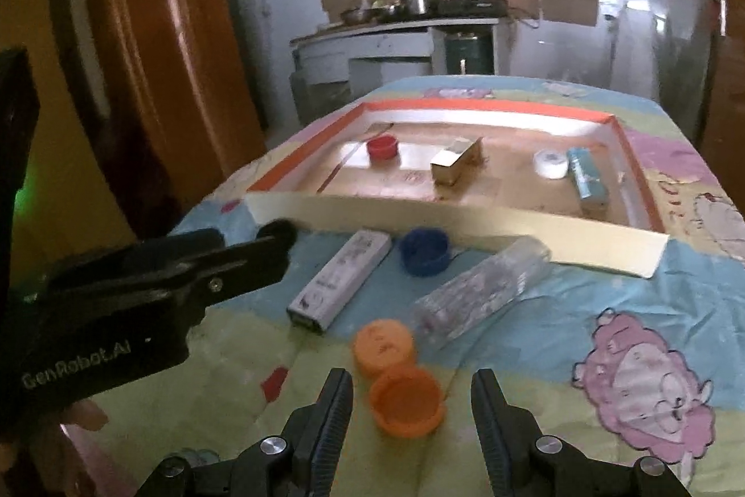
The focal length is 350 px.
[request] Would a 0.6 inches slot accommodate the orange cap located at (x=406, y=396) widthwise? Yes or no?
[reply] No.
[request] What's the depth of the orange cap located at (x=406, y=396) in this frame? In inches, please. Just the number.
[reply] 5.5
